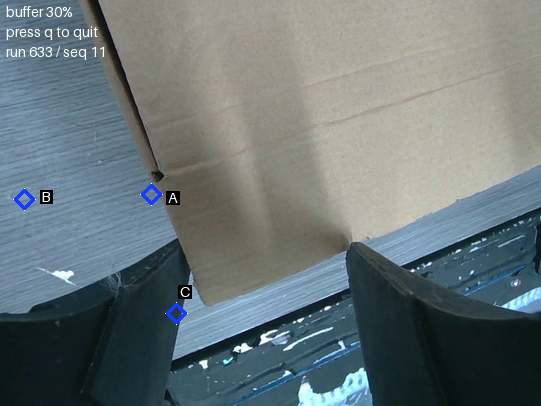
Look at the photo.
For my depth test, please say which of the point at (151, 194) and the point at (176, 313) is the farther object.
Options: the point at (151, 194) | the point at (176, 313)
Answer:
the point at (151, 194)
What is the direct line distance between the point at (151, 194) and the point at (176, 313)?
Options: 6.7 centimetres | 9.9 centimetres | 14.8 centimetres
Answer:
9.9 centimetres
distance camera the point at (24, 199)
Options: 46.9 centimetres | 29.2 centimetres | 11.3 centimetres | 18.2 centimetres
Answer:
18.2 centimetres
